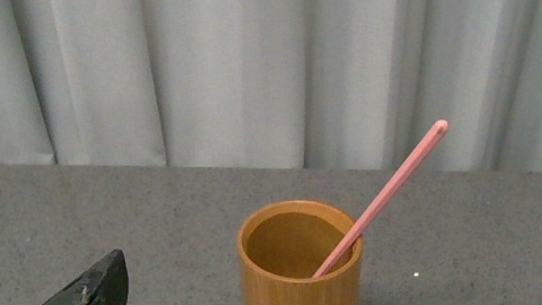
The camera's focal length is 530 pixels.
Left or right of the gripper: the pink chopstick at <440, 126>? right
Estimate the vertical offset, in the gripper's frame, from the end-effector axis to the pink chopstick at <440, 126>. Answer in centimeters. down by 7.0
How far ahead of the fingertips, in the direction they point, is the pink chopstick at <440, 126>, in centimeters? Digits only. 19.0
